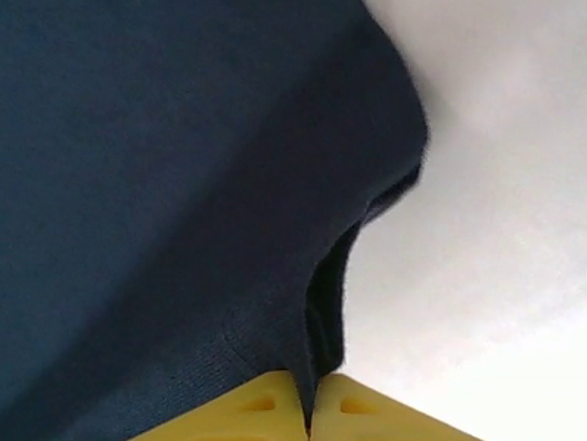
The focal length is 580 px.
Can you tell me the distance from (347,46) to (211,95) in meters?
0.052

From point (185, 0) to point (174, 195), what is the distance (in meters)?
0.069

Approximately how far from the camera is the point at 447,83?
16.3 centimetres

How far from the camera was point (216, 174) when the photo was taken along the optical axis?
20.7cm

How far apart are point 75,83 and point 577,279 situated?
0.190 meters

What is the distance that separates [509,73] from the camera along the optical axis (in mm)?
155

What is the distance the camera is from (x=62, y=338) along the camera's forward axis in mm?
256

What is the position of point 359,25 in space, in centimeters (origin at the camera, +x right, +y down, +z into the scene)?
(2.0, -5.9, 17.3)

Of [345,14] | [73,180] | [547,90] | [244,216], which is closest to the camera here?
[547,90]

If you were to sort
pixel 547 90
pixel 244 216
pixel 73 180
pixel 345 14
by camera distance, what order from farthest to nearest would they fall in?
pixel 73 180
pixel 244 216
pixel 345 14
pixel 547 90

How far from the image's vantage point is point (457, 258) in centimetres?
17.4

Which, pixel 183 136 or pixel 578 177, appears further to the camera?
pixel 183 136

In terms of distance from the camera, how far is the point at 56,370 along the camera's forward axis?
0.261 meters

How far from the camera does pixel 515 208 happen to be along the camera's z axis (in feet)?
0.536

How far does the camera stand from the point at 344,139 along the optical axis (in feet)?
0.605

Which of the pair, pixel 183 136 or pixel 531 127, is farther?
pixel 183 136

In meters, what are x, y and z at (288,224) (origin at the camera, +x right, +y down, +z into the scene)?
(-0.002, 0.001, 0.199)

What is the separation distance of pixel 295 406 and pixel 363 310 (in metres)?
0.114

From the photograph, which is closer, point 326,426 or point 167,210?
point 326,426

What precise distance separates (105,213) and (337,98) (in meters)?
0.109

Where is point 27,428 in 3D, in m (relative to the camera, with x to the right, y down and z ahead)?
(-0.124, 0.097, 0.275)

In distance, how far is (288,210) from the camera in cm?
19.8

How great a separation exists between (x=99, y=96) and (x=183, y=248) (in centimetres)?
6.7
